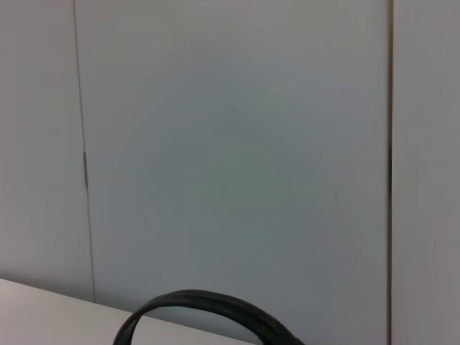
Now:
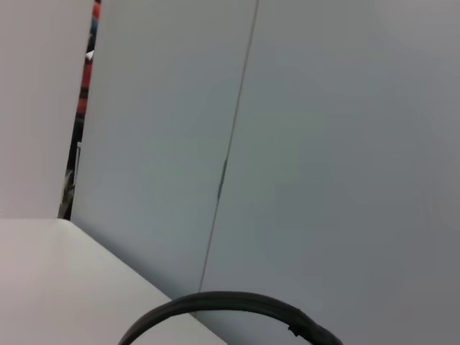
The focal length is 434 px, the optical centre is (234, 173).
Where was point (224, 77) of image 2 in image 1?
[60, 74]
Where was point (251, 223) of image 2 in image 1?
[122, 200]
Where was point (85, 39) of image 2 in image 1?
out of view
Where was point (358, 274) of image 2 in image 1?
[218, 209]
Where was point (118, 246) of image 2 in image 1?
[1, 268]
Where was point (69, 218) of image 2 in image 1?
out of view
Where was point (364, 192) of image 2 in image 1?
[205, 141]
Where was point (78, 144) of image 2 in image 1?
out of view
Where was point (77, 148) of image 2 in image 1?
out of view
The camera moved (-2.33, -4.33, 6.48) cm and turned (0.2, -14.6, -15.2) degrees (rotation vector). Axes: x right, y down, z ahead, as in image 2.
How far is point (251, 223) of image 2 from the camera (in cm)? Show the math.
Same point in image 1: (122, 200)
Lens distortion: small
Without the rotation = (122, 200) rotated by (-0.2, 14.6, 15.2) degrees = (231, 186)
Shift in y = 186 - 223 = -37 px
Pixels from centre = 186 - 173 = 13 px
Depth = (focal length * move down - pixels from centre * move ahead) / shift = (434 * (-4.33) - 13 * 6.48) / (-37) = (-1879.22 - 84.24) / (-37) = -1963.46 / (-37) = 53.1 cm
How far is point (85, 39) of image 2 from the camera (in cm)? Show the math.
Same point in image 1: out of view, so can't triangulate
Depth by eye: about 75.6 cm
